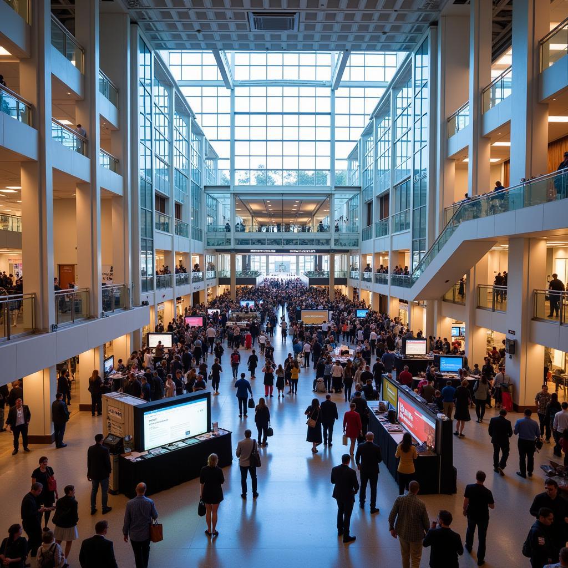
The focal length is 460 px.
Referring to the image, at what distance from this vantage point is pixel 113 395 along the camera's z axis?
32.1 ft

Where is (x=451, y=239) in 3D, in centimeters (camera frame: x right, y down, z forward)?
(637, -168, 1736)

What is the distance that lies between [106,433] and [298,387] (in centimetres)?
844

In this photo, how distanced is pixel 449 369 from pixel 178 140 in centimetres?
2480

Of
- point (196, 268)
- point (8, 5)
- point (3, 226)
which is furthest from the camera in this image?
point (196, 268)

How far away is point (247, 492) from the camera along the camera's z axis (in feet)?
27.8

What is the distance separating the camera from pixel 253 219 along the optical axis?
2862 inches

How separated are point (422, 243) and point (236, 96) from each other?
29.8 m

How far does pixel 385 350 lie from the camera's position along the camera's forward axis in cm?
1928

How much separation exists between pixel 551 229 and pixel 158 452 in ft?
34.8

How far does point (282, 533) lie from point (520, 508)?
165 inches

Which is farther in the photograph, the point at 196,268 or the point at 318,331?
the point at 196,268

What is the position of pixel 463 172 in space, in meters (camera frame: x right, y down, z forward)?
(8.99, -5.60, 22.84)

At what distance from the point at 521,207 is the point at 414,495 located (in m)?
9.91

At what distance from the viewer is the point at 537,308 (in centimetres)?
1364

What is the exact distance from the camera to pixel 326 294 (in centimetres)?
4750

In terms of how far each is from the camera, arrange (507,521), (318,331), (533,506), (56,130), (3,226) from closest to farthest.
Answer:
(533,506)
(507,521)
(56,130)
(3,226)
(318,331)

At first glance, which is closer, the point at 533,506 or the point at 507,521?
the point at 533,506

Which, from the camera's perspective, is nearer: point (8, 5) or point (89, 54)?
point (8, 5)

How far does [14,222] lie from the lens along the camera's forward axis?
2027 cm

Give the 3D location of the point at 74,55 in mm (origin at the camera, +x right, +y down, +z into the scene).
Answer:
(-6781, -7409, 14766)

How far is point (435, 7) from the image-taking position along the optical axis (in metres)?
20.3

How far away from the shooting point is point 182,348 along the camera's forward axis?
18484 mm
